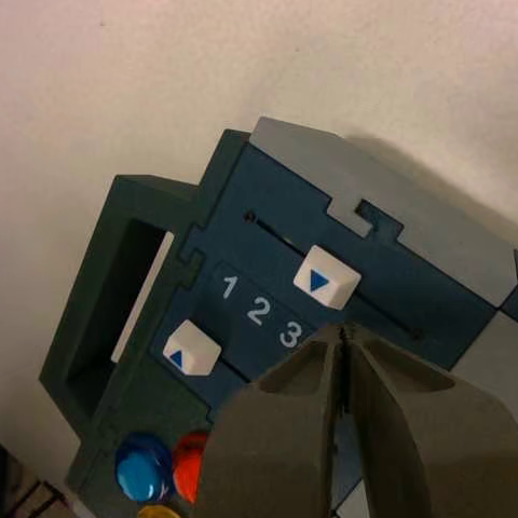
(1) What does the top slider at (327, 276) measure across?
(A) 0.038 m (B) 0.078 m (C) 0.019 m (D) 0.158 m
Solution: (C)
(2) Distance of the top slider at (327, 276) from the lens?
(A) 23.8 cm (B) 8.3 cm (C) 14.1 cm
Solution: (C)
